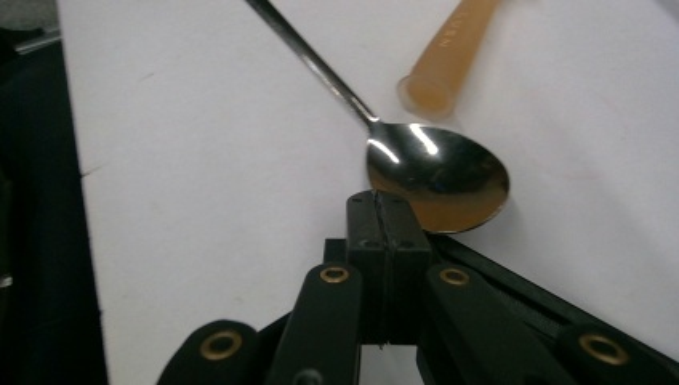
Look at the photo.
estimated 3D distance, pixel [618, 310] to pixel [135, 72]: 7.5 inches
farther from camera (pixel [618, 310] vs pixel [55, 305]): pixel [55, 305]
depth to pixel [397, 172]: 3.8 inches
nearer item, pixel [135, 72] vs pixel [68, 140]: pixel [135, 72]
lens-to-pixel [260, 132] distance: 5.1 inches
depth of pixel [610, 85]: 5.1 inches
